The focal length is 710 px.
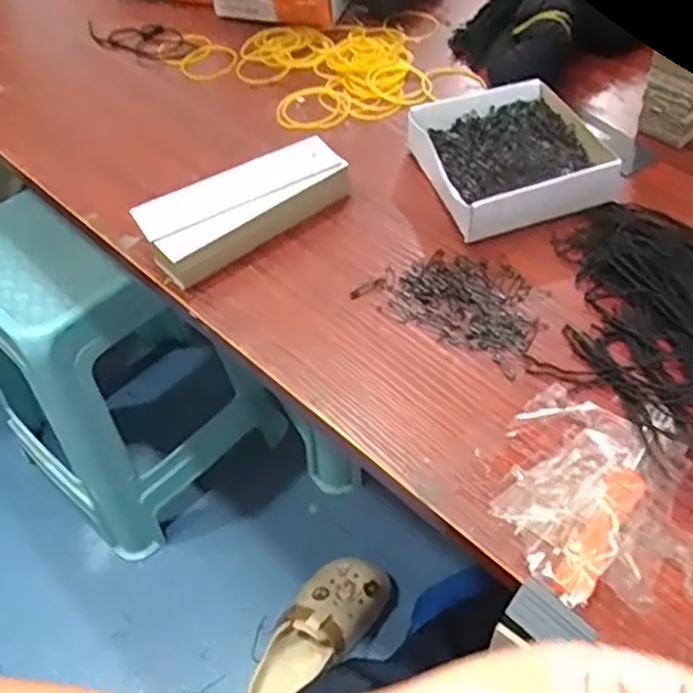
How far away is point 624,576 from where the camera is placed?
0.927 feet

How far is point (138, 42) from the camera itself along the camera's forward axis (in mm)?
590

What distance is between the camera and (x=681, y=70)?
1.416 ft

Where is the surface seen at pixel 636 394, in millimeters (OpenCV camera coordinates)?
(138, 23, 338)

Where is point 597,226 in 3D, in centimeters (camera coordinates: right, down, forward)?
(14.8, -7.1, 41.8)

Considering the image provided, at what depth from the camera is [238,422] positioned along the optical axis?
3.533 feet

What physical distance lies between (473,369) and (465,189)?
0.130 m

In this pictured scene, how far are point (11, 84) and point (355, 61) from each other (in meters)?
0.479

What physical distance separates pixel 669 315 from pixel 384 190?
190 mm

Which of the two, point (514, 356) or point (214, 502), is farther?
point (214, 502)

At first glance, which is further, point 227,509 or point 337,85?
point 227,509

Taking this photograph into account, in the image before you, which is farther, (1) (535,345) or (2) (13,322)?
(2) (13,322)

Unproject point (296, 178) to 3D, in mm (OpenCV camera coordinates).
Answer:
(-30, -101, 424)

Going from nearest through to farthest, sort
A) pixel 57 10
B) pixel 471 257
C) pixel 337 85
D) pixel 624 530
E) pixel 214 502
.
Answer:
pixel 624 530, pixel 471 257, pixel 337 85, pixel 57 10, pixel 214 502

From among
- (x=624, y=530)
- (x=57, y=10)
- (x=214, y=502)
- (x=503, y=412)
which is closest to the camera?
(x=624, y=530)

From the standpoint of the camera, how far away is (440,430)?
1.101 feet

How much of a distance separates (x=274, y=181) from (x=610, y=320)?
8.10 inches

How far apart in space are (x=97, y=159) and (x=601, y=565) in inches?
31.72

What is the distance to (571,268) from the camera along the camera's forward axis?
0.400 m

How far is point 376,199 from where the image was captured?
1.483 ft

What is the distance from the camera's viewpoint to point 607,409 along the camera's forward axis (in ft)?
1.099

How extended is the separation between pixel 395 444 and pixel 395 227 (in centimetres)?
15.5

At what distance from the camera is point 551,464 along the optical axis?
31.9 cm
